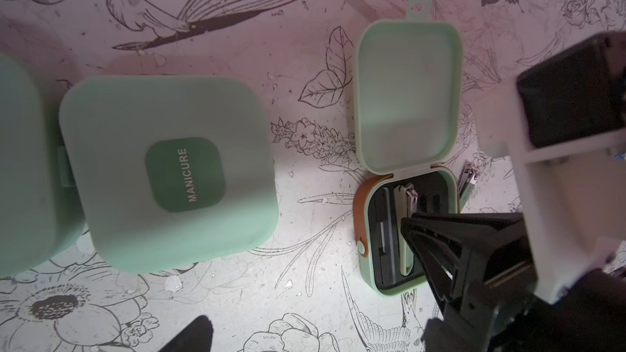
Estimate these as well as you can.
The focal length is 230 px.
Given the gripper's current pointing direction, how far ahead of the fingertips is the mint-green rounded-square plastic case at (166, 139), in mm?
74
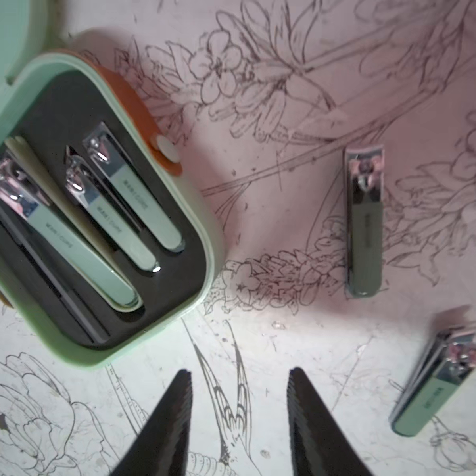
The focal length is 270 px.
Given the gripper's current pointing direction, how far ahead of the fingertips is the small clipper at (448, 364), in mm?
8
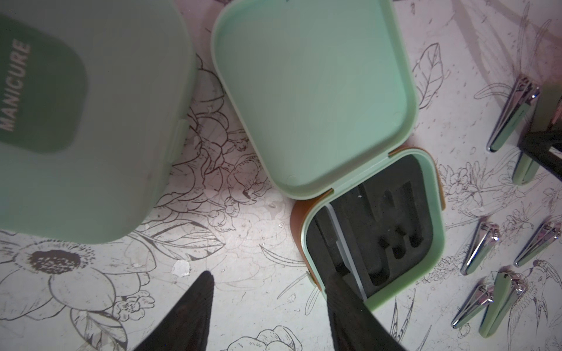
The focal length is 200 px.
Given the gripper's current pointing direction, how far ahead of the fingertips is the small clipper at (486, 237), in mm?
80
